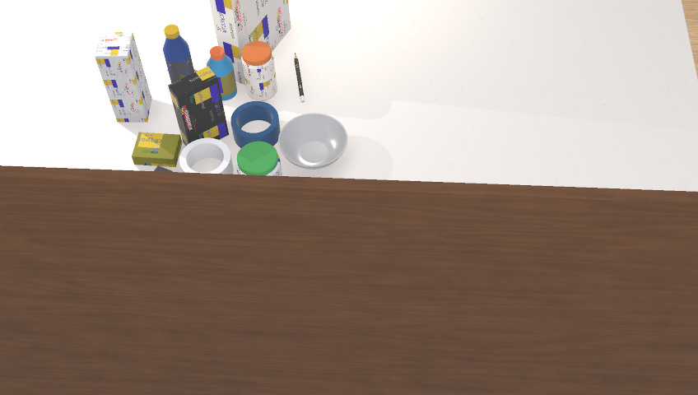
range offset the point at [319, 2] behind the box at [123, 76] (cm): 32
the bowl at [313, 141] range from camera (cm): 196
the point at [217, 158] depth estimate (cm): 194
estimated depth of the point at [34, 121] (cm): 201
lens-to-point at [175, 161] distance (cm): 192
